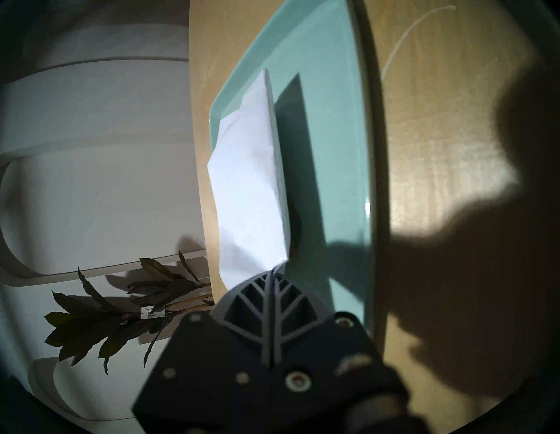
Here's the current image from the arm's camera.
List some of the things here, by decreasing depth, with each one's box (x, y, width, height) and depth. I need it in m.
- green leafy plant: [45, 251, 165, 124], 0.815 m
- light green tray: [210, 0, 165, 328], 0.118 m

